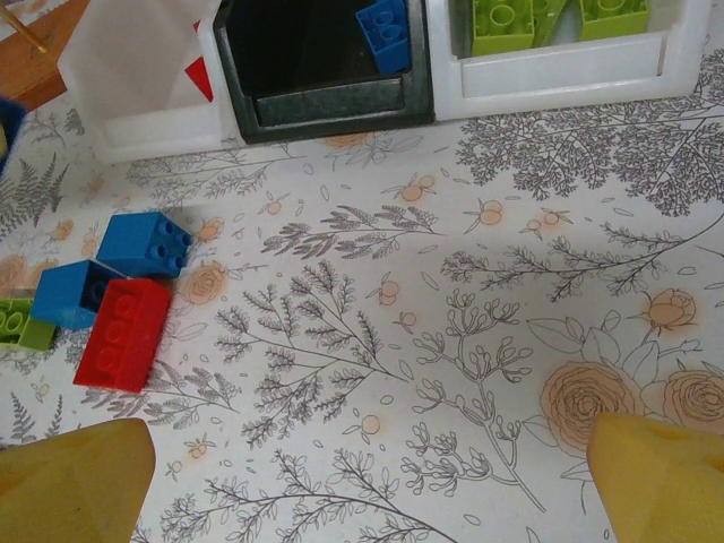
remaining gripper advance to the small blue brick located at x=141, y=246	17.6 centimeters
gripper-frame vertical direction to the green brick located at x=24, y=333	down
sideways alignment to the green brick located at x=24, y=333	left 21.4 centimeters
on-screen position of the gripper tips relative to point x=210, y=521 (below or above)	above
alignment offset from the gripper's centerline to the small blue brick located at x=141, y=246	left 13.3 centimeters and down 2.6 centimeters
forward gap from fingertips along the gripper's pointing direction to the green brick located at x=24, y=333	16.4 centimeters
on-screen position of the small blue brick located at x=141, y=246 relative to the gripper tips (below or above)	above
